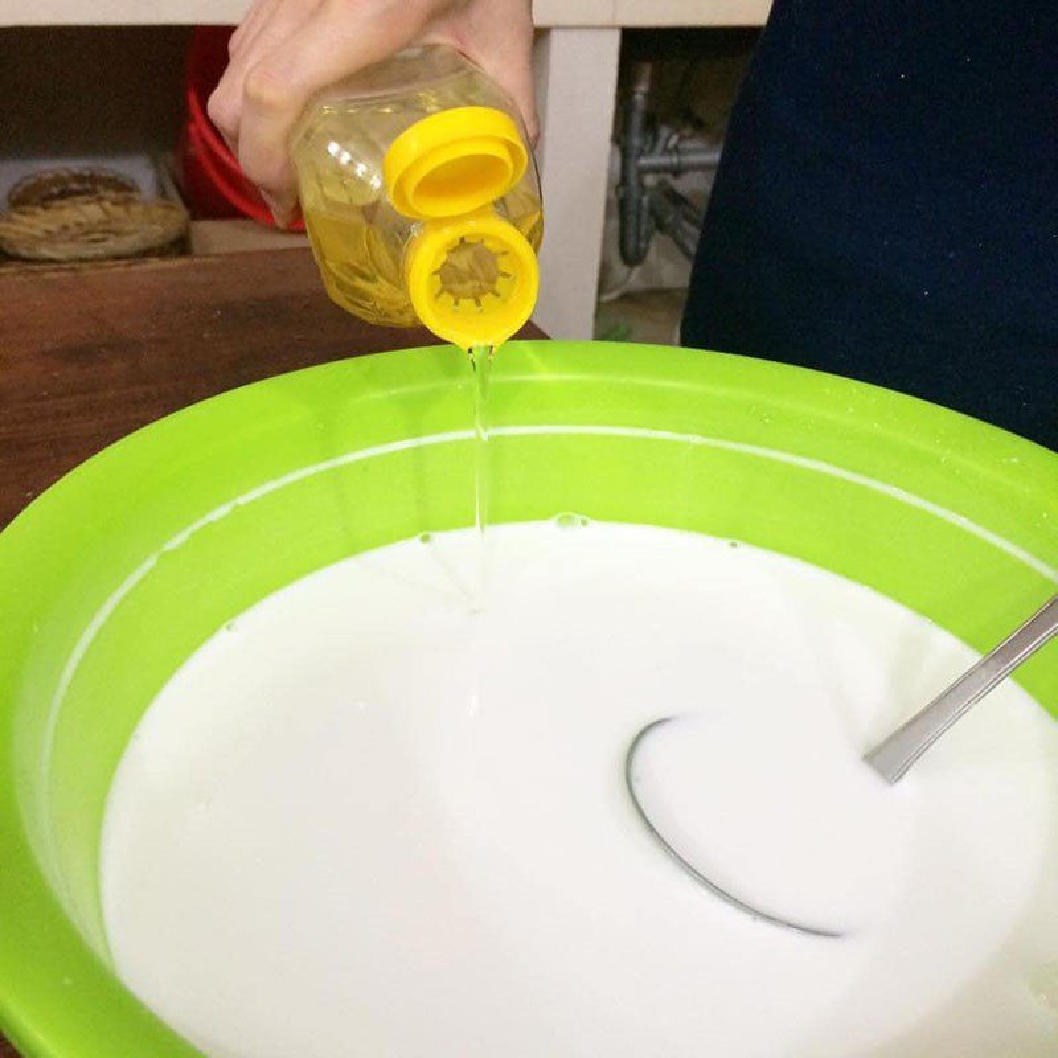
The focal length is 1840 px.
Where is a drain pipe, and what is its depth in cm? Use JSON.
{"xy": [631, 173], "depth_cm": 146.4}
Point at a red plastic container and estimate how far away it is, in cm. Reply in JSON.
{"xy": [208, 146], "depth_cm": 133.7}
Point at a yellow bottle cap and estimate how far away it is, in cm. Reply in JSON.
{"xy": [454, 163], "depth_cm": 54.3}
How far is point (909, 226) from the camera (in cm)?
74.8
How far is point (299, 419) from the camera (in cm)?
67.0
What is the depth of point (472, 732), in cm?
62.7
